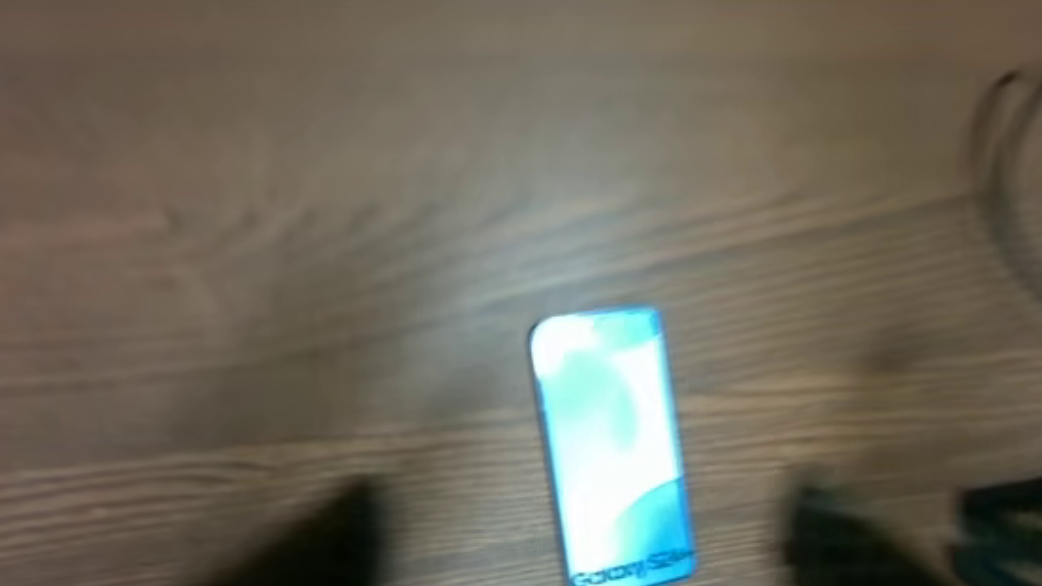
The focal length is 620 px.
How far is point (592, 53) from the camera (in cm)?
37.6
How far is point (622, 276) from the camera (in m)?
0.367
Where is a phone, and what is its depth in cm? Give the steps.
Position in the image: (600, 360)
Endpoints: (548, 463), (679, 443)
Apparent size = sqrt((679 - 548)**2 + (463 - 443)**2) = 133 px
Physical size ~ 7.6 cm
Distance from the camera = focal length * physical size / apparent size = 620 * 7.6 / 133 = 35.4 cm
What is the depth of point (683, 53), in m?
0.392
